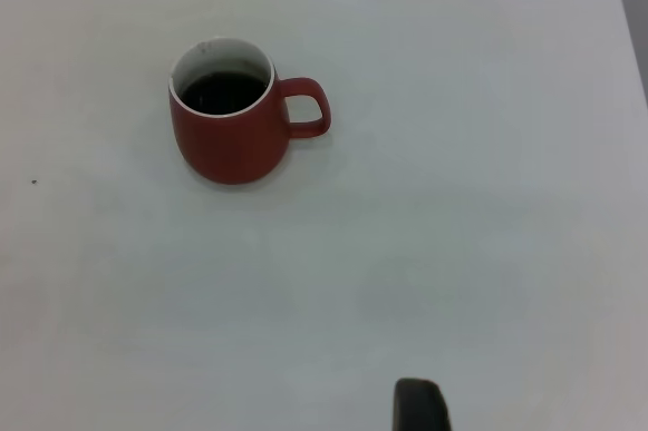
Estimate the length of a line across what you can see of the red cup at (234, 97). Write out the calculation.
Actual span ≈ 11.1 cm
Endpoints: (197, 45), (279, 160)
Apparent span = sqrt((279 - 197)^2 + (160 - 45)^2) = 141 px
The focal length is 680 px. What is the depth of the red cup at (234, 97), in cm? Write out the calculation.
Distance = focal length * actual span / apparent span = 680 * 11.1 / 141 = 53.5 cm
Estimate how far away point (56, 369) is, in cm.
49.8
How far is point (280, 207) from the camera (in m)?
0.563
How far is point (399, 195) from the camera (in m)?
0.567
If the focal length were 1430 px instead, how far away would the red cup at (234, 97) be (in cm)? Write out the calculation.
Distance = focal length * actual span / apparent span = 1430 * 11.1 / 141 = 112.6 cm
